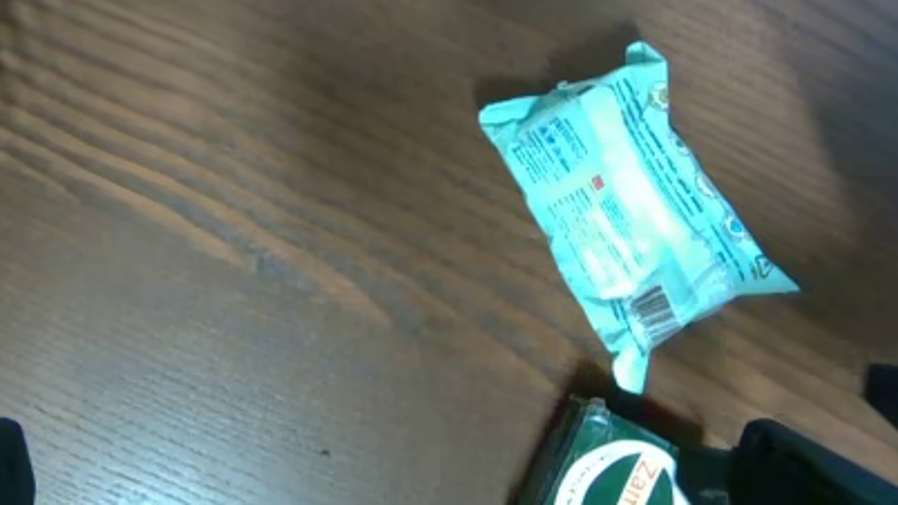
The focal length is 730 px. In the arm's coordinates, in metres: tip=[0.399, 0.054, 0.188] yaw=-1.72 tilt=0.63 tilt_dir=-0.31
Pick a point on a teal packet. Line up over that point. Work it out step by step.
Teal packet: pixel (660, 258)
Spot straight below the gripper: (311, 371)
Offset right in the image ≈ 0.128 m
Offset up in the image ≈ 0.044 m
Image right, in the arm's axes = (cos(yaw), sin(yaw)) = (cos(-1.72), sin(-1.72)) = (-0.149, -0.989)
Image up, in the arm's axes = (-sin(yaw), cos(yaw)) = (0.989, -0.149)
Move = offset right × image right + offset up × image up = 0.128 × (-0.149, -0.989) + 0.044 × (0.989, -0.149) = (0.024, -0.133) m
New position = tip + move = (0.399, 0.054) + (0.024, -0.133) = (0.423, -0.079) m
Length of the move = √(0.024² + (-0.133)²) = 0.135 m
Lined up before moving (within 0.02 m)? 0.135 ≥ 0.02, so no
